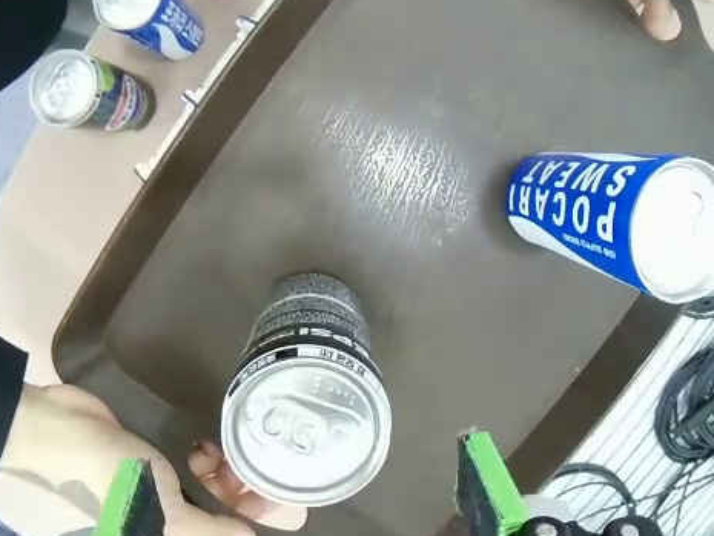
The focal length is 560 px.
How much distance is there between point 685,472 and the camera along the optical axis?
0.74 metres

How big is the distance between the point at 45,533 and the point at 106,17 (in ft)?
1.88

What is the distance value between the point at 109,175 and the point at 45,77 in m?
0.15

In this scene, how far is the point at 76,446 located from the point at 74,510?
1.291 ft

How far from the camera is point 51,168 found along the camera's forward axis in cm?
46.4

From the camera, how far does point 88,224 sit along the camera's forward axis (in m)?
0.48

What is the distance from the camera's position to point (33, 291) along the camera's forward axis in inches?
19.09

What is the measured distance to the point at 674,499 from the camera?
0.75m

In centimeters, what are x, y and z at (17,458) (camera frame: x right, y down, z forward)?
(-17.1, 9.5, 23.3)

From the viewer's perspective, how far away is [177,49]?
41.4 cm

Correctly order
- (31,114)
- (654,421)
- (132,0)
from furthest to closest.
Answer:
(31,114)
(654,421)
(132,0)

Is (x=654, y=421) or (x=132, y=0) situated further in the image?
(x=654, y=421)

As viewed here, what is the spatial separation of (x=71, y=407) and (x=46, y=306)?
286mm

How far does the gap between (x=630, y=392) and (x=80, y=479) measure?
717 millimetres

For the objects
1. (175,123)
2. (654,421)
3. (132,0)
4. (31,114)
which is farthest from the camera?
(31,114)

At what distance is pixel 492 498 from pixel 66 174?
48.2 centimetres

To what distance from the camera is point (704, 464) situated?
0.74 m

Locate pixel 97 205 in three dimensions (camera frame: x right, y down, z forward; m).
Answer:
(-0.239, -0.060, 0.475)

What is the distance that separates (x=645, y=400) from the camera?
721 millimetres

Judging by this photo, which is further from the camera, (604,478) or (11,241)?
(604,478)

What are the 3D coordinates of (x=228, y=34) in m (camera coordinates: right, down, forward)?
(-0.111, -0.207, 0.454)

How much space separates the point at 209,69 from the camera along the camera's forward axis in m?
0.46

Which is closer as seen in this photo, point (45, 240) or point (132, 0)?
point (132, 0)
